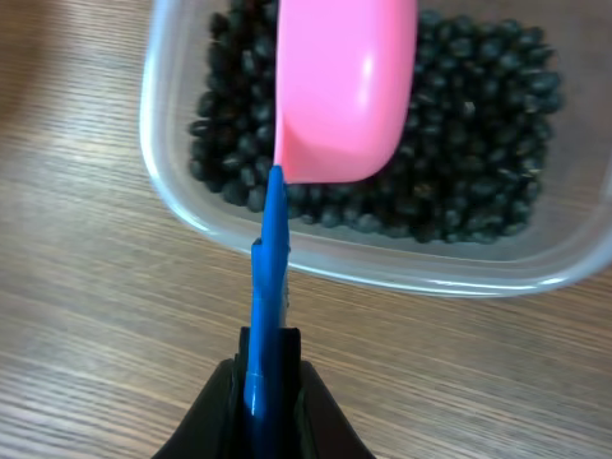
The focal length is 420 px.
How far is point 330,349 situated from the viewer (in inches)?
8.30

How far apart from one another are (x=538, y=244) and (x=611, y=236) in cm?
2.4

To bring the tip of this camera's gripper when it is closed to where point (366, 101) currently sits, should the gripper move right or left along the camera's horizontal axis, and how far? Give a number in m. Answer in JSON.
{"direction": "right", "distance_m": 0.027}

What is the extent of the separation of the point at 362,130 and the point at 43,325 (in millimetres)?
210

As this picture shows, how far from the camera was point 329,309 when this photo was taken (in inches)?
8.25

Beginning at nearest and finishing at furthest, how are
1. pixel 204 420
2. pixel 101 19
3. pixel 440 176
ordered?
pixel 204 420, pixel 440 176, pixel 101 19

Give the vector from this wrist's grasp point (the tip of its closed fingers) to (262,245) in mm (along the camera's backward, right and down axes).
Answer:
(-2, -1, -31)

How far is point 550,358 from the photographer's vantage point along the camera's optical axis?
8.00 inches

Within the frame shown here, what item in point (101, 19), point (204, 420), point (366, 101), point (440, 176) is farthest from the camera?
point (101, 19)

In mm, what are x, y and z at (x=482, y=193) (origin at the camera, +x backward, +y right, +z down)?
(-164, 67, -14)

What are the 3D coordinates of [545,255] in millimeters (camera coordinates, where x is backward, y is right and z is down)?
(-137, 75, 8)

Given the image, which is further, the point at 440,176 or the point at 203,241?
the point at 203,241

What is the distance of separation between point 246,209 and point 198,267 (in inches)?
2.65

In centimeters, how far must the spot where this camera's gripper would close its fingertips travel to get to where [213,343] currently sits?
13.0

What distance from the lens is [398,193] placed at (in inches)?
6.65

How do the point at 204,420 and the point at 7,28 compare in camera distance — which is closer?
the point at 204,420

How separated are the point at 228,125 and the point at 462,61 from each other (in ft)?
0.33

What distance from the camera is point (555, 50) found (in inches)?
7.34

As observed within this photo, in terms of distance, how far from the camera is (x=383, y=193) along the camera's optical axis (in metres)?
0.17

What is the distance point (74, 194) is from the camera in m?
0.22

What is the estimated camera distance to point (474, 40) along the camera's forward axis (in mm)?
173

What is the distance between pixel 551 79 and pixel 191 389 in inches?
8.53

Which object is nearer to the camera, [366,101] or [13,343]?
[366,101]

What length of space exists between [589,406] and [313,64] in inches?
7.89

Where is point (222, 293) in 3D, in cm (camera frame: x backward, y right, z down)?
(-21.4, -4.4, 3.4)

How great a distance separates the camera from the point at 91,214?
0.22 m

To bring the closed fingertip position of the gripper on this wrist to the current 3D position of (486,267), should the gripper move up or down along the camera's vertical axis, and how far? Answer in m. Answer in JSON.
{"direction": "up", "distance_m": 0.023}
